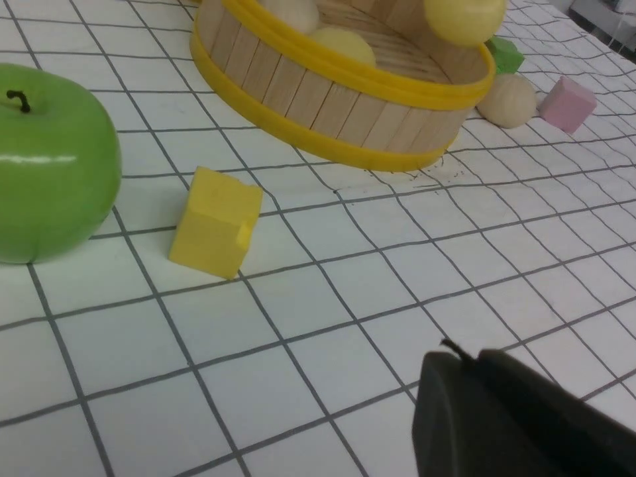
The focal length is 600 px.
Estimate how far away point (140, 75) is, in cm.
38.6
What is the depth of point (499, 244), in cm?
38.7
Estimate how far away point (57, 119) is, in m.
0.224
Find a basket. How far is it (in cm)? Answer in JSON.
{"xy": [373, 118], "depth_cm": 36.8}
